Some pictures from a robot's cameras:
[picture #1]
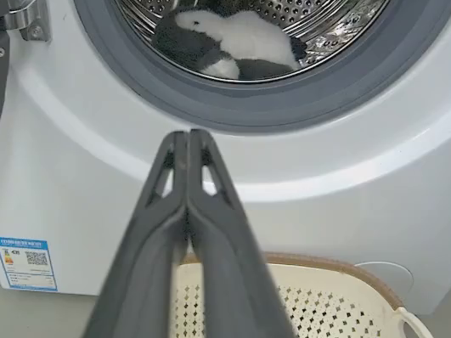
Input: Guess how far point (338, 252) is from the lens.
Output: 21.1 inches.
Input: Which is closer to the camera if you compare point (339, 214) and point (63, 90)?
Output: Point (63, 90).
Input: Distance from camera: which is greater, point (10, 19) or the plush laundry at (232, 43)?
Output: The plush laundry at (232, 43).
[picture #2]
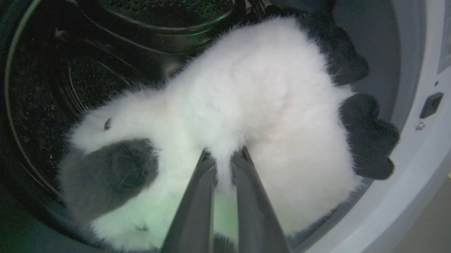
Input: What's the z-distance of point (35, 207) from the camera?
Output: 5.5 inches.
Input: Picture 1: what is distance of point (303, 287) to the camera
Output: 21.3 inches.
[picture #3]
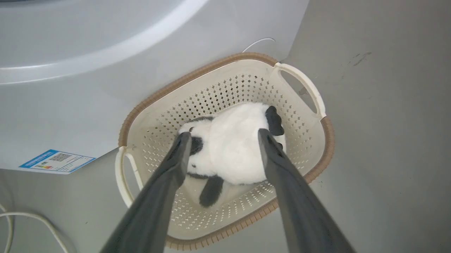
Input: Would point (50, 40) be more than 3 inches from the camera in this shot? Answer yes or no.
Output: Yes.
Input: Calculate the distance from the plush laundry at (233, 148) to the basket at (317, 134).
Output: 5.2 inches.
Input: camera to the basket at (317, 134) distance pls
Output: 10.3 inches.
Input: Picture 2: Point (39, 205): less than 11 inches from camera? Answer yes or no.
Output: Yes.
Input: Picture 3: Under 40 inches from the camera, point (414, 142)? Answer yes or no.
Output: Yes.
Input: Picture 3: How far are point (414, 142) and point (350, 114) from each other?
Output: 6.0 inches.
